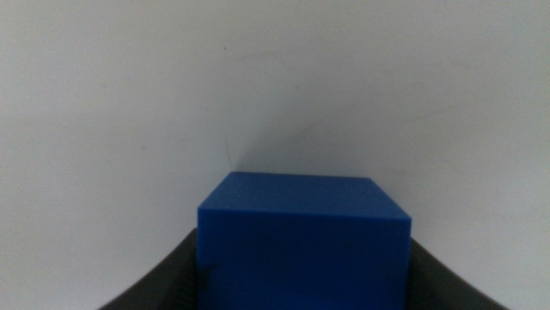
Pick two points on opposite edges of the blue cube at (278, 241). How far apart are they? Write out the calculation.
Physical size ~ 5.2 cm
Opposite edges: (197, 241), (409, 241)
Size in pixels = 409 - 197 = 212 px
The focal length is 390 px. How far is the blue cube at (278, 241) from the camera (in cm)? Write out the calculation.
Depth = focal length * physical size / size in pixels = 390 * 5.2 / 212 = 9.6 cm
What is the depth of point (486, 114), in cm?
14.0
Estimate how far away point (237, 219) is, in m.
0.094
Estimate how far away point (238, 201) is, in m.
0.103
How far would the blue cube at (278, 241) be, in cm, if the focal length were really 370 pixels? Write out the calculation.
Depth = focal length * physical size / size in pixels = 370 * 5.2 / 212 = 9.1 cm
